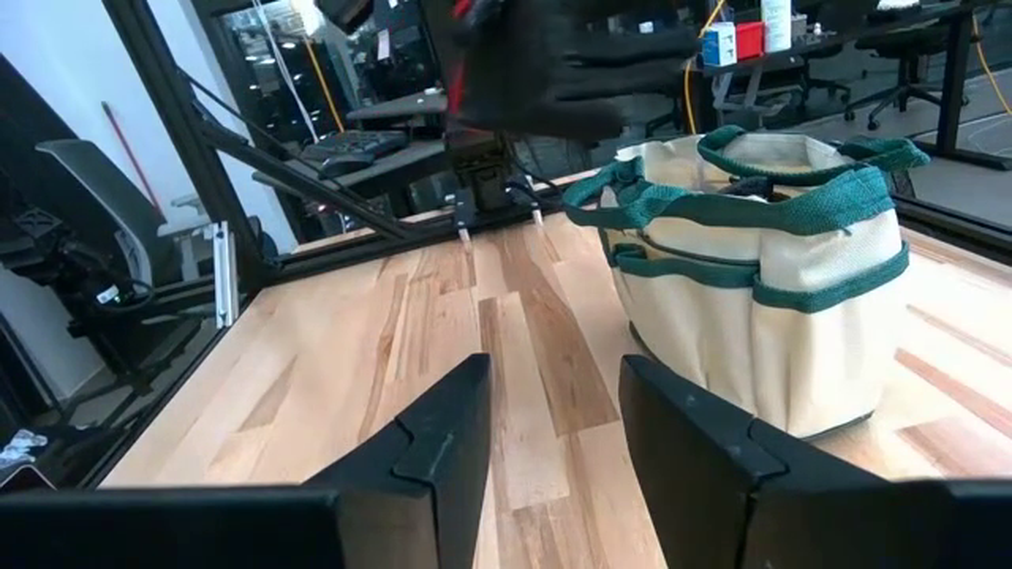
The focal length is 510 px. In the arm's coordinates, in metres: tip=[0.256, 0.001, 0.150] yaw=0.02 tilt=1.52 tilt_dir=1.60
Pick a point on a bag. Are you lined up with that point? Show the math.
Bag: pixel (756, 277)
Going straight down, the gripper lands: below the picture
Offset right in the picture ≈ 0.093 m
Offset up in the picture ≈ 0.128 m
Picture right, in the arm's axes = (cos(yaw), sin(yaw)) = (cos(0.02), sin(0.02)) = (1.000, 0.020)
Picture up, in the arm's axes = (-sin(yaw), cos(yaw)) = (-0.020, 1.000)
Move = offset right * picture right + offset up * picture up = 0.093 * (1.000, 0.020) + 0.128 * (-0.020, 1.000) = (0.090, 0.130) m
Goal = tip + move = (0.256, 0.001) + (0.090, 0.130) = (0.346, 0.131) m
Length of the move = sqrt(0.090^2 + 0.130^2) = 0.158 m
Lined up (within 0.02 m)? 0.158 >= 0.02, so no
